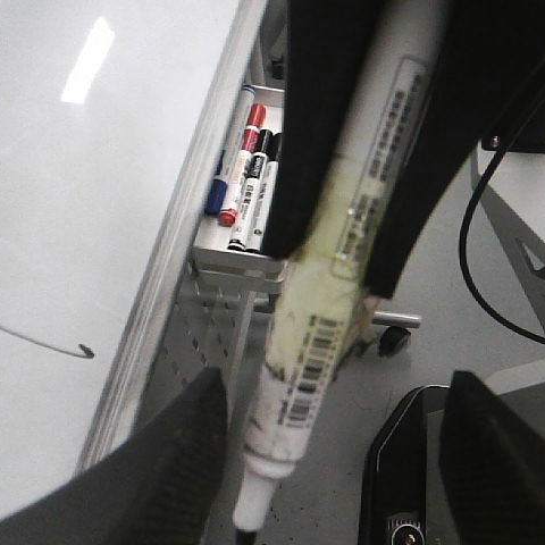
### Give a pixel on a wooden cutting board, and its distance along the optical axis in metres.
Wooden cutting board not visible.

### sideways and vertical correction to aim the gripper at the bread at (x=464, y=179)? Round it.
Not found.

### Locate a marker with one point.
(x=313, y=340)

